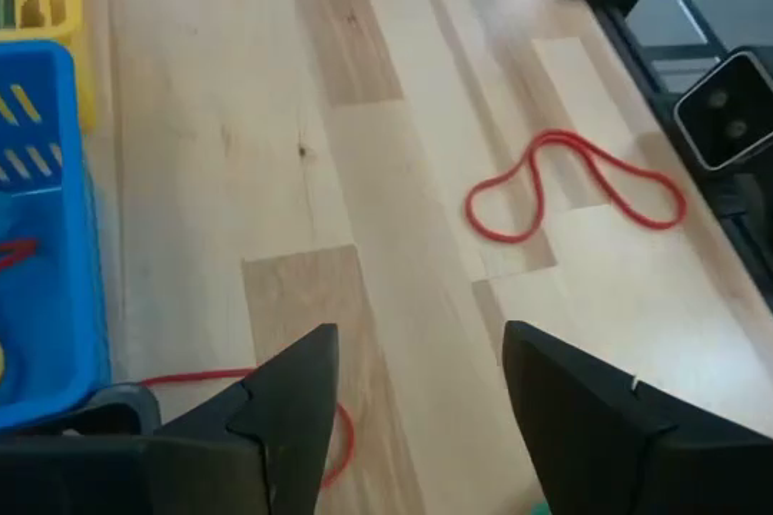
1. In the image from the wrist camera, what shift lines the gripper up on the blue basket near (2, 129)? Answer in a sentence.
Lining up the fingers on the blue basket means moving them 14.0 centimeters to the left and 4.5 centimeters up.
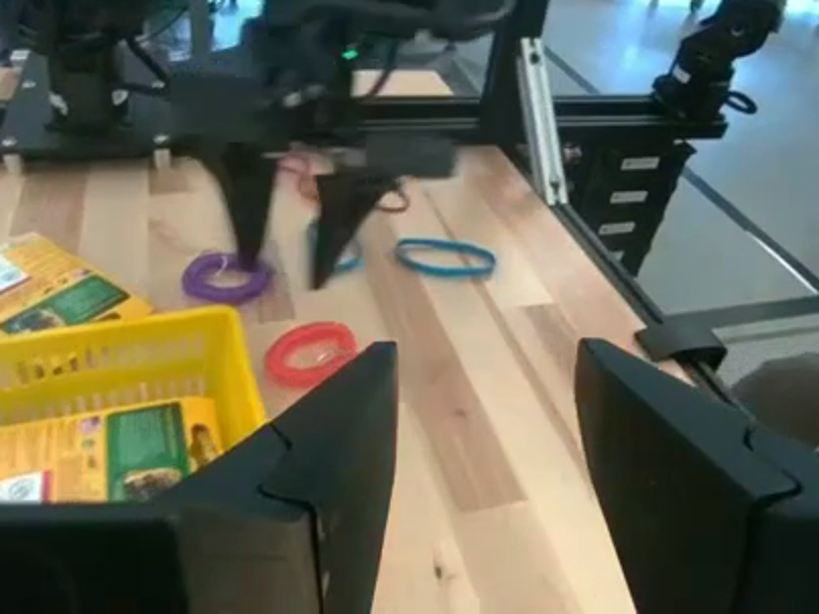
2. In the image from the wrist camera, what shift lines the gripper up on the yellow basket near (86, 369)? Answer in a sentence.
Lining up the fingers on the yellow basket means moving them 17.7 centimeters to the left and 10.3 centimeters down.
